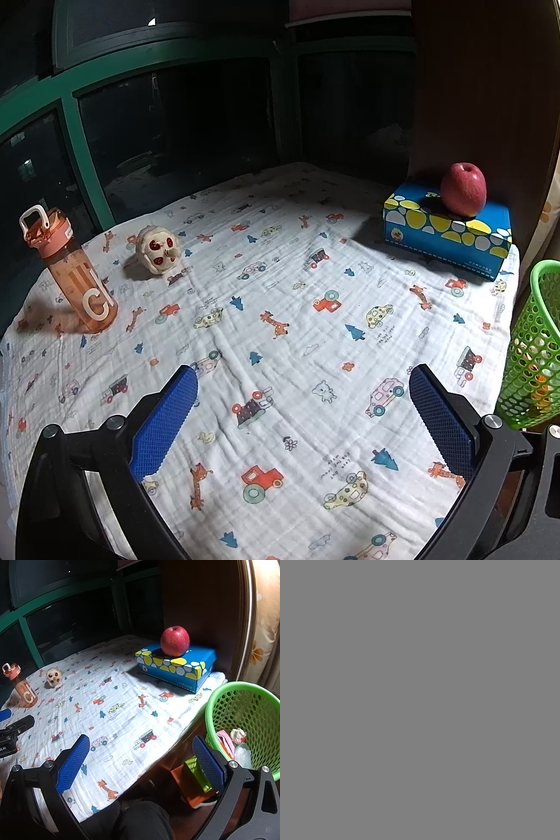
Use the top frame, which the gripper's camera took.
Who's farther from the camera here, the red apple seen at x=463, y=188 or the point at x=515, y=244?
I think the point at x=515, y=244.
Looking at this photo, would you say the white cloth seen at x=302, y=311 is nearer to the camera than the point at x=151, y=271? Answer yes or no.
Yes.
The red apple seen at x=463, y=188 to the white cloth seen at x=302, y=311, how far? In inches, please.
Estimated: 11.7 inches.
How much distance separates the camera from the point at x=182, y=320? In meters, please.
Close to 0.369 meters.
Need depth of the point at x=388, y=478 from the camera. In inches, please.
The depth is 7.0 inches.
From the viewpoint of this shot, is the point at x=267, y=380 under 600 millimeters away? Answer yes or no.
Yes.
